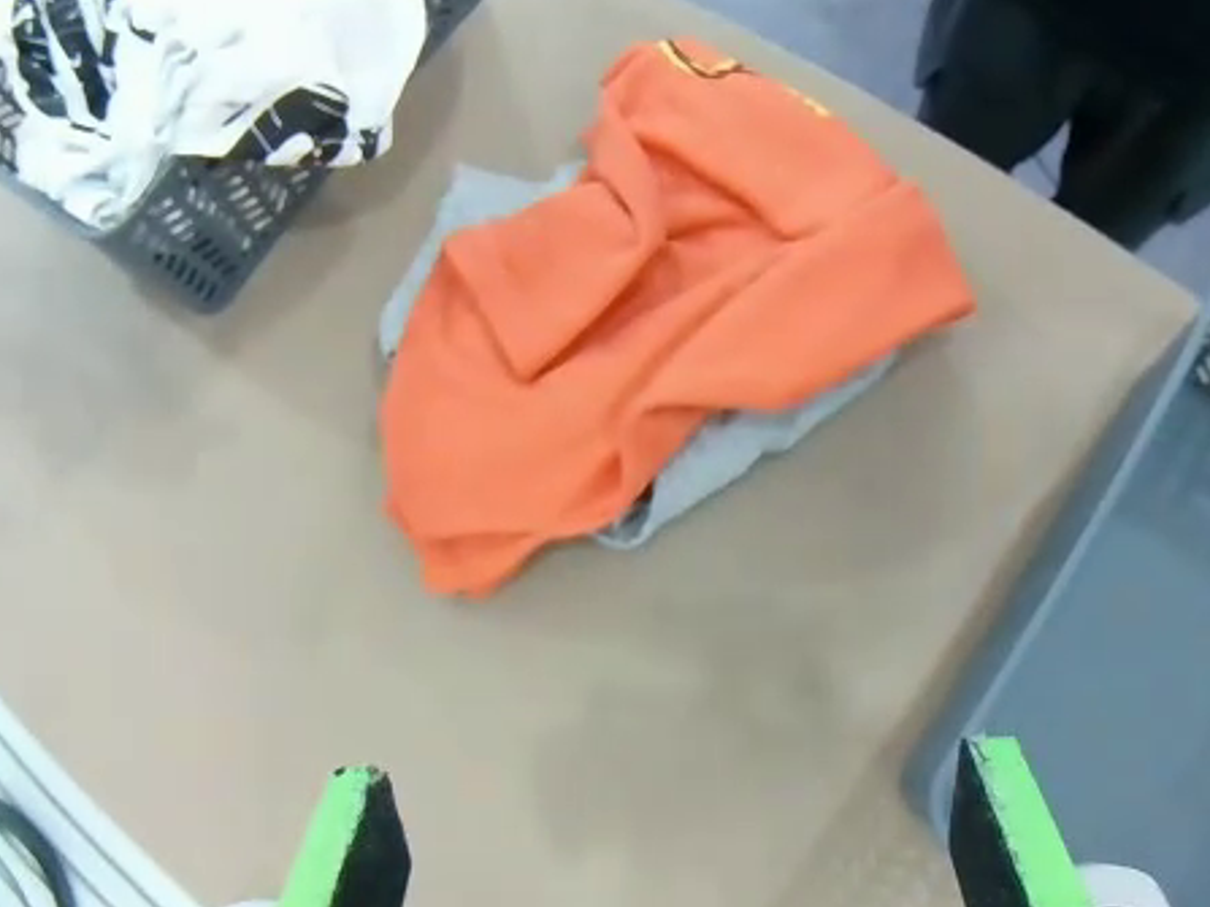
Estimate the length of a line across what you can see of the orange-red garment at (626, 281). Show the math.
Actual size ≈ 27.5 cm
Edges: (380, 426), (863, 143)
Size in pixels = √((863 − 380)² + (426 − 143)²) = 560 px
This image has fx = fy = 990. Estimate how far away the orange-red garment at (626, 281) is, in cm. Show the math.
Depth = focal length × actual size ÷ size in pixels = 990 × 27.5 ÷ 560 = 48.6 cm
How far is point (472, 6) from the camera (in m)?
0.56
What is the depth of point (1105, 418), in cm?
50.8
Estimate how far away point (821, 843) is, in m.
0.46
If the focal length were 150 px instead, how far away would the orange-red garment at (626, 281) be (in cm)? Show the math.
Depth = focal length × actual size ÷ size in pixels = 150 × 27.5 ÷ 560 = 7.4 cm
